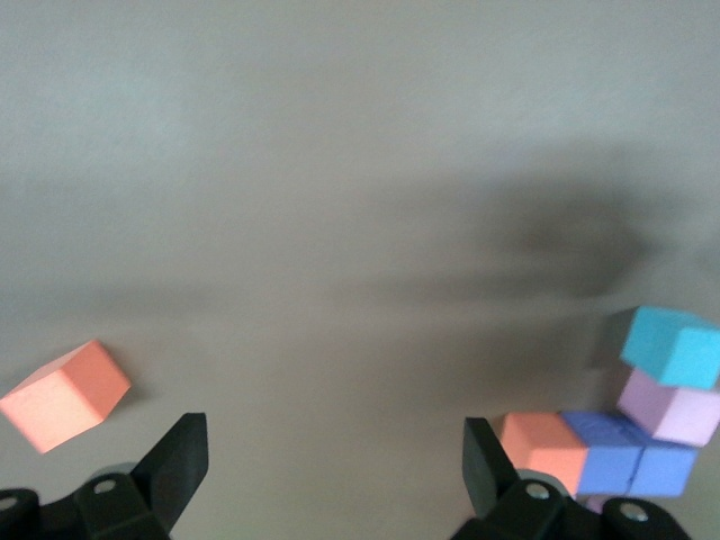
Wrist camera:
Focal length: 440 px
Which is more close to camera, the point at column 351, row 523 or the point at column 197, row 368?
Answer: That's the point at column 197, row 368.
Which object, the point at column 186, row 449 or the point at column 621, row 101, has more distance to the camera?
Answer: the point at column 621, row 101
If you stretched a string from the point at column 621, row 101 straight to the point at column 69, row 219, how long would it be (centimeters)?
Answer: Somewhere around 51.1 cm.
